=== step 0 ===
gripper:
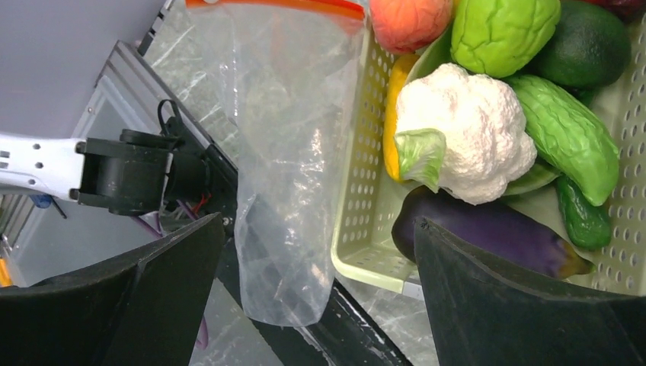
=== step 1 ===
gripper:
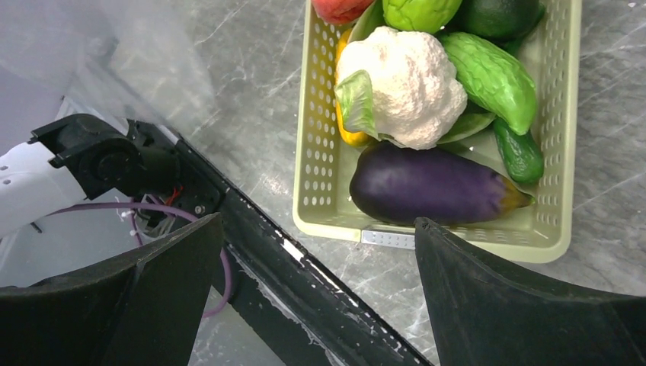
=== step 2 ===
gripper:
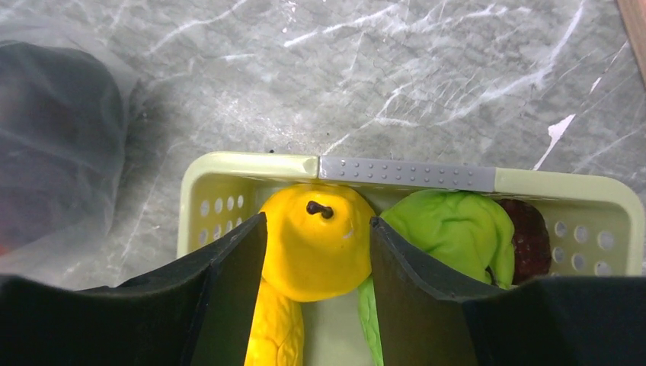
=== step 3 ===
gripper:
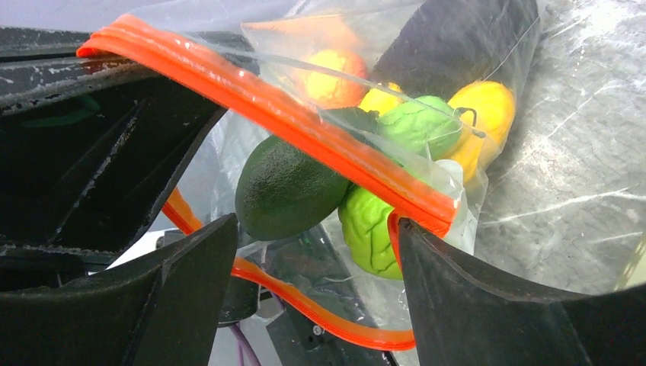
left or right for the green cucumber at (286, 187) Left
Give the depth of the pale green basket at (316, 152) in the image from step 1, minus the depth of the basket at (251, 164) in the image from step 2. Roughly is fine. 17 cm
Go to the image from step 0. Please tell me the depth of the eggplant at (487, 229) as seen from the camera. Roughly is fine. 25 cm
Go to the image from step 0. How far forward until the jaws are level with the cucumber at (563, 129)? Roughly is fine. 9 cm
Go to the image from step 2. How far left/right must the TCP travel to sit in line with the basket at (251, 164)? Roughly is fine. 3 cm left
